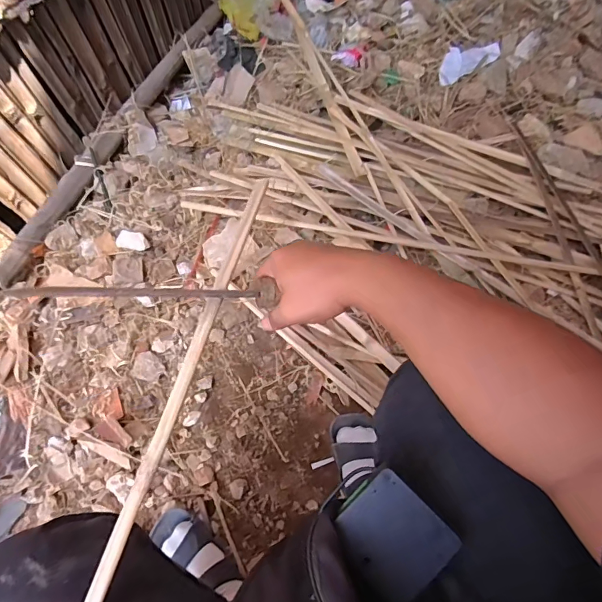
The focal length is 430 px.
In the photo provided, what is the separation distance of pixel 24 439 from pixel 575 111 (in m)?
1.365

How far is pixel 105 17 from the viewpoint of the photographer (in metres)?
0.922

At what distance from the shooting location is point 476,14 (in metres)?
1.175

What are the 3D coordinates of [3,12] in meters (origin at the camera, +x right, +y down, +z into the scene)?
(-0.495, -0.479, 0.709)

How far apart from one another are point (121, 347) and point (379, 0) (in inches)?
46.30

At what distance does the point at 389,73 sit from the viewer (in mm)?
1090

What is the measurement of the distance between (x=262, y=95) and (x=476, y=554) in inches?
43.30

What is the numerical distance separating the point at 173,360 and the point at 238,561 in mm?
365

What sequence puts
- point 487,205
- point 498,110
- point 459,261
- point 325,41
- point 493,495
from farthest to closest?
1. point 325,41
2. point 498,110
3. point 487,205
4. point 459,261
5. point 493,495

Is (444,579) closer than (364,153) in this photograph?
Yes

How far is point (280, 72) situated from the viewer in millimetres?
1123

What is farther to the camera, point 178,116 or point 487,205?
point 178,116

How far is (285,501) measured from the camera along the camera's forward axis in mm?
729

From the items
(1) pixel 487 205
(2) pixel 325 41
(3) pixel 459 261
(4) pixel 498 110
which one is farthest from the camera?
(2) pixel 325 41

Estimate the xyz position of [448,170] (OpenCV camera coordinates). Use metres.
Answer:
(0.316, -0.278, 0.911)

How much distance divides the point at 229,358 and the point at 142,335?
0.581 ft

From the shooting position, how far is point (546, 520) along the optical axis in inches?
11.75

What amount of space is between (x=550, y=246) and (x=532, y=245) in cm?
3.6

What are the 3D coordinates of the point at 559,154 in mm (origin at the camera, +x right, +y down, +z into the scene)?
(579, -328, 956)

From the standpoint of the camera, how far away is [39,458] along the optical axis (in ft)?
2.407

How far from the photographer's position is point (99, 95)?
3.130ft

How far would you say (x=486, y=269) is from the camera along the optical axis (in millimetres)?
846

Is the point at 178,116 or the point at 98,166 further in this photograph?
the point at 178,116
